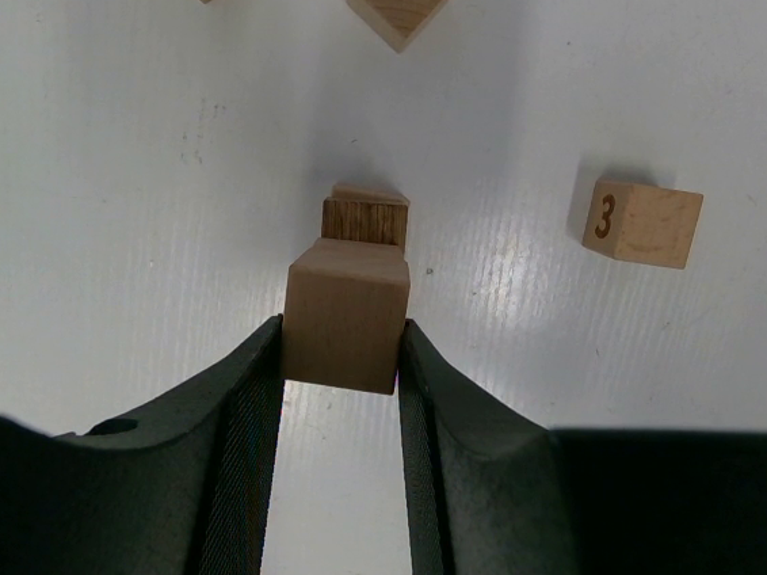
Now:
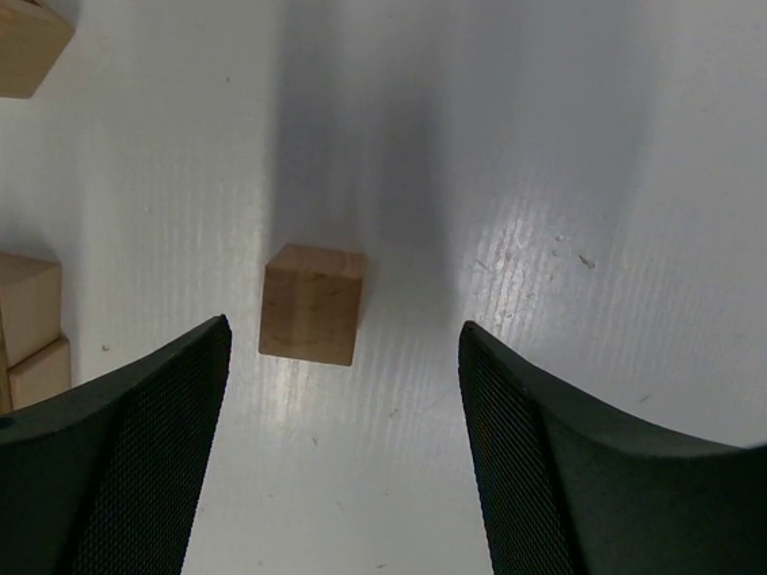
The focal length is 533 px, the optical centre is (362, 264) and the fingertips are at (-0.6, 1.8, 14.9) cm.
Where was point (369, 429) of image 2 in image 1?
[643, 340]
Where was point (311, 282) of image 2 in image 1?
[664, 198]
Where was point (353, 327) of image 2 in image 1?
[691, 235]
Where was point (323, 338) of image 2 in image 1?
[667, 245]
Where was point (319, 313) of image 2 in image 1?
[667, 224]
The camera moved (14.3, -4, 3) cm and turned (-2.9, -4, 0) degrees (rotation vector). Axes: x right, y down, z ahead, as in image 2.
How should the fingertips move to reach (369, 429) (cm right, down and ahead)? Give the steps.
In image 1: (643, 340)
Lens distortion: small
Corrected for the turn = (643, 340) rotated by (2.9, 4, 0) degrees = (691, 315)
Disparity in x = 691 - 369 = 322 px
Pixels from centre = 691 - 362 = 329 px
Depth = (focal length * move right - pixels from centre * move ahead) / disparity = (533 * 14.3 - 329 * 3) / 322 = (7621.9 - 987) / 322 = 6634.9 / 322 = 20.6 cm
Right of the camera = (x - centre x) * depth / focal length = (369 - 362) * 20.6 / 533 = 0.3 cm
Down from the camera = (y - centre y) * depth / focal length = (429 - 264) * 20.6 / 533 = 6.4 cm
Offset = (right, down, depth) - fingertips = (0.3, 6.4, 20.6) - (-0.6, 1.8, 14.9) = (0.9, 4.6, 5.7) cm
Is that point where the fingertips would close? no
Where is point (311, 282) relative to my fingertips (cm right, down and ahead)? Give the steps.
In image 1: (664, 198)
Lens distortion: small
Corrected for the turn = (664, 198) rotated by (2.9, 4, 0) degrees = (718, 167)
Disparity in x = 718 - 311 = 407 px
Pixels from centre = 718 - 362 = 356 px
Depth = (focal length * move right - pixels from centre * move ahead) / disparity = (533 * 14.3 - 356 * 3) / 407 = (7621.9 - 1068) / 407 = 6553.9 / 407 = 16.1 cm
Right of the camera = (x - centre x) * depth / focal length = (311 - 362) * 16.1 / 533 = -1.5 cm
Down from the camera = (y - centre y) * depth / focal length = (282 - 264) * 16.1 / 533 = 0.5 cm
Offset = (right, down, depth) - fingertips = (-1.5, 0.5, 16.1) - (-0.6, 1.8, 14.9) = (-0.9, -1.3, 1.2) cm
Is that point where the fingertips would close? no
